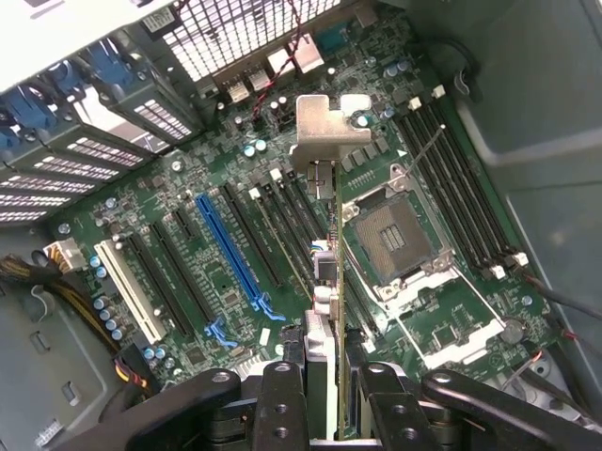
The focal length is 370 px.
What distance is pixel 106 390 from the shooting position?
264 mm

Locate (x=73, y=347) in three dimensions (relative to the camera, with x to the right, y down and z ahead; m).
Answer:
(-0.158, 0.082, 0.256)

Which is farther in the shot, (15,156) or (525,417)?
(15,156)

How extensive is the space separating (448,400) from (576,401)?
32.7 centimetres

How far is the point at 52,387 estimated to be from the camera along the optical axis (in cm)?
22.3

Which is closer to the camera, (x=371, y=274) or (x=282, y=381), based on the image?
(x=282, y=381)

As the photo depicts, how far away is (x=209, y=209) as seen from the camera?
281 mm

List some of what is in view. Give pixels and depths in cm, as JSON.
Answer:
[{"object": "motherboard", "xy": [187, 281], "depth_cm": 28.9}]

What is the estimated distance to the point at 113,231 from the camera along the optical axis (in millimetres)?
286

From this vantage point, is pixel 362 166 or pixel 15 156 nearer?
pixel 15 156

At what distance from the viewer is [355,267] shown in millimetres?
292

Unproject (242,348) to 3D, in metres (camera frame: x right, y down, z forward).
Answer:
(-0.046, 0.094, 0.294)

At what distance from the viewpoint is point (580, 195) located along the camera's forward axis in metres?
0.218

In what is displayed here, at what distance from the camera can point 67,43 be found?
0.441 ft

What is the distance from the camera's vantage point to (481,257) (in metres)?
0.293

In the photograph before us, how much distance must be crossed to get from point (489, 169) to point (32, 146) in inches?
11.84

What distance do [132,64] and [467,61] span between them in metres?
0.211

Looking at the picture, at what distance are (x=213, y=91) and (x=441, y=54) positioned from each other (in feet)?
0.556
